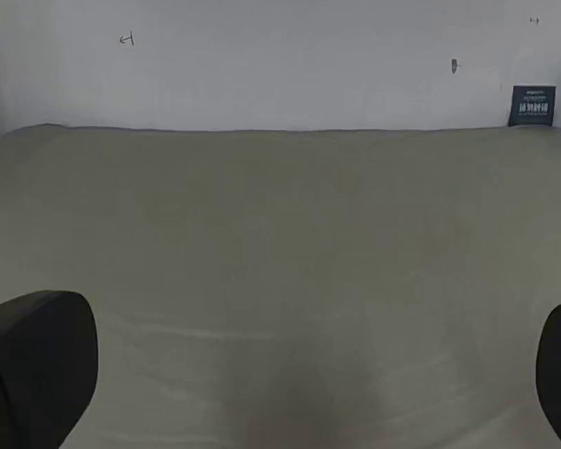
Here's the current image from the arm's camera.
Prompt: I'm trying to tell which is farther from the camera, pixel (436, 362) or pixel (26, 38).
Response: pixel (26, 38)

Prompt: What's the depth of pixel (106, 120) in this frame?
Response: around 117.2 cm

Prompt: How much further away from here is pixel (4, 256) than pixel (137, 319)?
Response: around 8.7 cm

